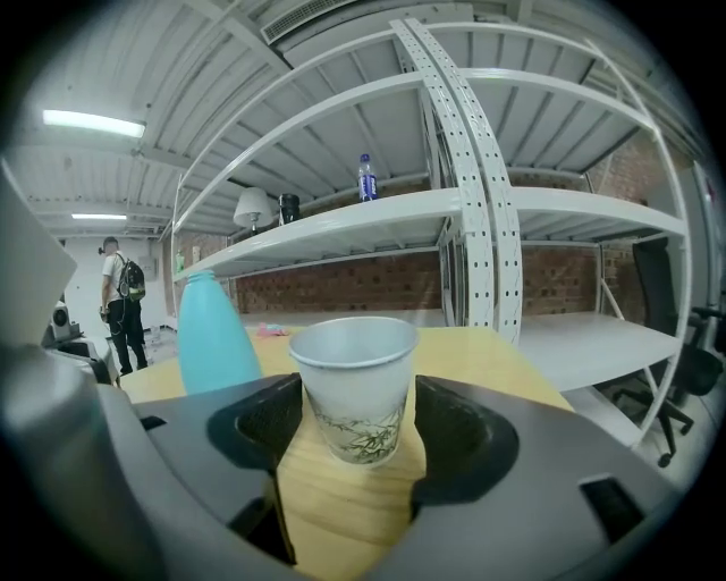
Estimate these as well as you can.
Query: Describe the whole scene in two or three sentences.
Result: A gripper with dark pads holds its jaws around a paper cup with a plant-like pattern, above a yellow wooden tabletop with a turquoise bottle on it. Behind the table stand white metal shelves holding a lamp, a dark container and a bottle, with a brick wall beyond. On the left, a person wearing a backpack stands in the background.
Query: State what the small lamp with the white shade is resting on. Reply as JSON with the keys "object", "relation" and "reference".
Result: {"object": "lamp", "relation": "on", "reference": "white metal shelf"}
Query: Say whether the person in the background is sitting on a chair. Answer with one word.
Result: No
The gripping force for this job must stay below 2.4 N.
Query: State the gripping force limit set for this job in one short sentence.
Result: The gripping force must stay below 2.4 N.
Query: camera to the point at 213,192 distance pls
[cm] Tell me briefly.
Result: 69.8 centimeters from the camera.
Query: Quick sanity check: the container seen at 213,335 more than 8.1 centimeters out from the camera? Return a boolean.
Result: true
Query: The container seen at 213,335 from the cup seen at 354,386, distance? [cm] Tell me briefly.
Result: Straight line: 13.4 centimeters.
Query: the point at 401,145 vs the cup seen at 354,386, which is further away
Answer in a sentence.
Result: My answer is the point at 401,145.
